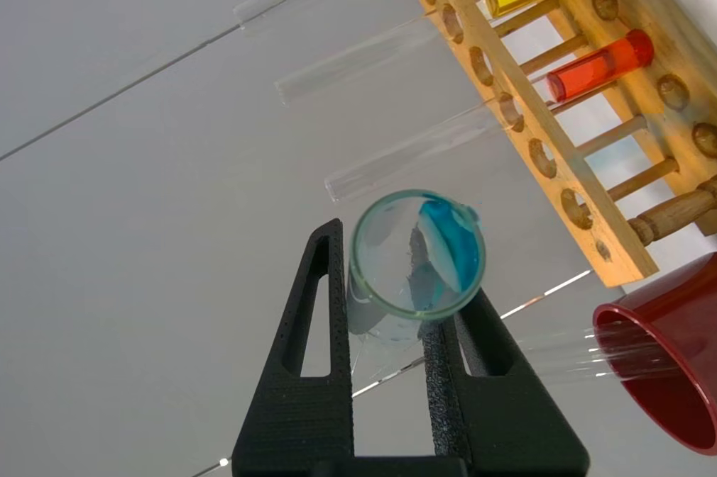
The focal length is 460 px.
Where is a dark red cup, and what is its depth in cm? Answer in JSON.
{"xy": [716, 310], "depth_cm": 20.7}
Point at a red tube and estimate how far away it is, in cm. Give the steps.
Position in the image: (627, 54)
Edges: (551, 91), (651, 42)
Apparent size = √((651 − 551)² + (91 − 42)²) = 111 px
Actual size ≈ 5.4 cm
Distance from the camera = focal length × actual size ÷ apparent size = 460 × 5.4 ÷ 111 = 22.4 cm
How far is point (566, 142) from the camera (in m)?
0.214
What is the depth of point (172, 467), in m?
0.428
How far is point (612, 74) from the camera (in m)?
0.232
